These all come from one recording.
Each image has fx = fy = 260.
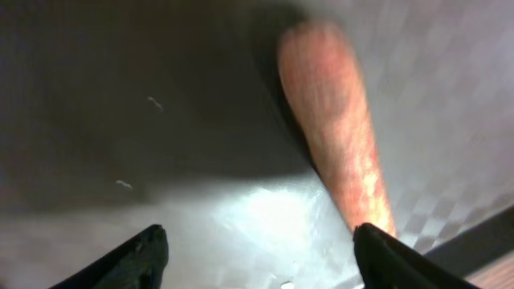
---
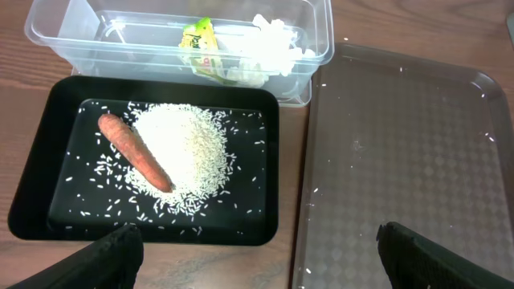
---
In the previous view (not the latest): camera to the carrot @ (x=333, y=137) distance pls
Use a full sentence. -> The distance from the camera to the carrot @ (x=333, y=137) is 92 mm.
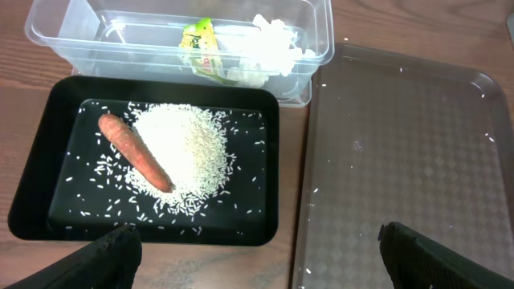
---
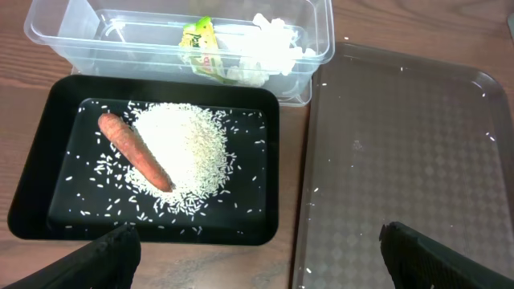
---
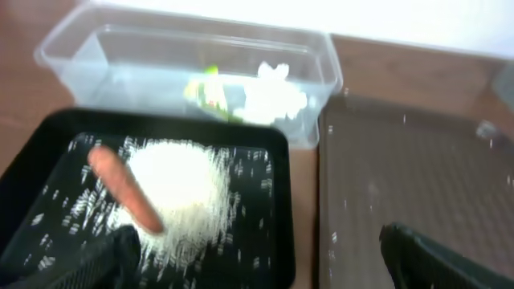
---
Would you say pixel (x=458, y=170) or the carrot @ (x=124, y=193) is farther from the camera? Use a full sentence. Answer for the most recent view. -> From the camera's viewpoint, the farther of pixel (x=458, y=170) and the carrot @ (x=124, y=193) is pixel (x=458, y=170).
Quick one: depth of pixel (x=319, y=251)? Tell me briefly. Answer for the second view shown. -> Pixel (x=319, y=251) appears at a camera distance of 308 mm.
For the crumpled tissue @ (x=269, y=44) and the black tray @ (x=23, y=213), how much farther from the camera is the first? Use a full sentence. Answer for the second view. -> Subtracting the depth of the black tray @ (x=23, y=213) from that of the crumpled tissue @ (x=269, y=44) gives 106 mm.
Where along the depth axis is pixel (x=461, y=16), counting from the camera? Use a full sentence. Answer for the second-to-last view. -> From where the picture was taken, pixel (x=461, y=16) is about 466 mm away.
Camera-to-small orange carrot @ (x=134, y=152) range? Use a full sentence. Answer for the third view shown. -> The camera sees the small orange carrot @ (x=134, y=152) at a depth of 307 mm.
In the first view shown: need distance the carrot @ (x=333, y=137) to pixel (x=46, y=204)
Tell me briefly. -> The distance from the carrot @ (x=333, y=137) to pixel (x=46, y=204) is 117 mm.
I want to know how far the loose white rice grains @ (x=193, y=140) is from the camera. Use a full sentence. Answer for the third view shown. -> The loose white rice grains @ (x=193, y=140) are at a depth of 340 mm.
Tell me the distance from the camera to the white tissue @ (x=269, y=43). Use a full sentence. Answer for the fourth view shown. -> In camera coordinates, the white tissue @ (x=269, y=43) has a depth of 373 mm.
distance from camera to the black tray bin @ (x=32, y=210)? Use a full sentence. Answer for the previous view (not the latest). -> The black tray bin @ (x=32, y=210) appears at a camera distance of 278 mm.
